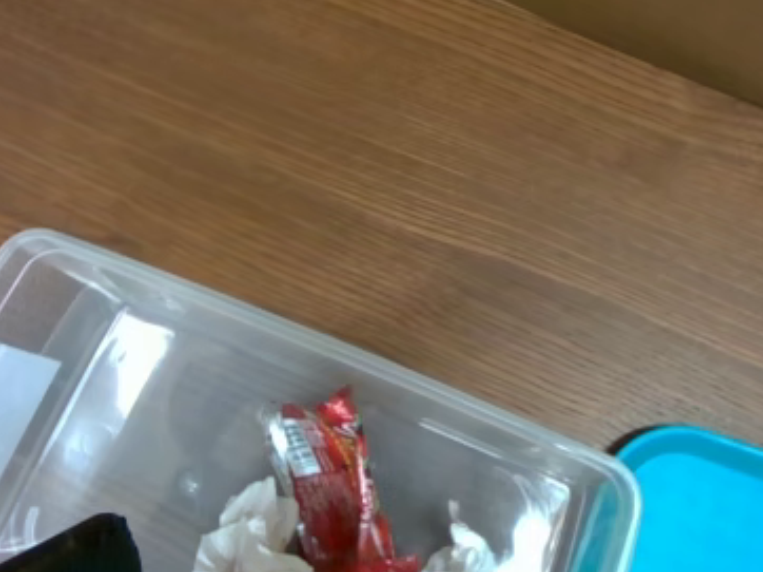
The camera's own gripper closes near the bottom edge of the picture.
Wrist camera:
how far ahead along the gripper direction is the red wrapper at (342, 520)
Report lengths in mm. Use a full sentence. The forward offset of the red wrapper at (342, 520) from the gripper's fingertips along the tool axis is 199mm.
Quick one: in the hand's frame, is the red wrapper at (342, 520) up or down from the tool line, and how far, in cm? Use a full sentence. In gripper coordinates, the vertical correction needed to align with the red wrapper at (342, 520) is 18.0cm down.
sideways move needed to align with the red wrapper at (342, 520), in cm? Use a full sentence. The left/right displacement of the red wrapper at (342, 520) relative to the tool tip is 6.3cm left.
